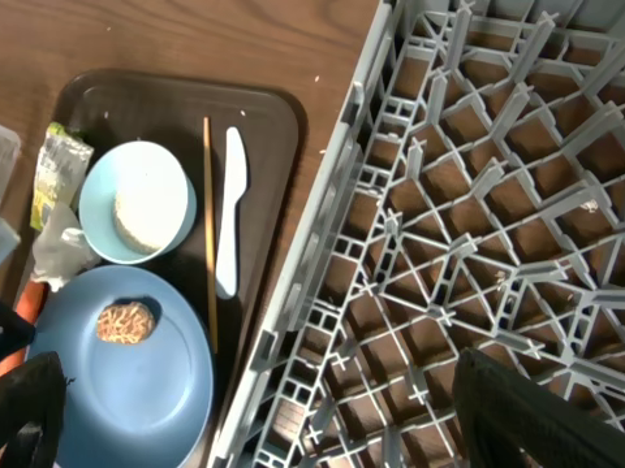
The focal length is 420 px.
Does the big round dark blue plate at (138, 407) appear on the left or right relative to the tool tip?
I'm going with left.
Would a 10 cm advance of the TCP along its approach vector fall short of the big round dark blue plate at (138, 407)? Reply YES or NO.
YES.
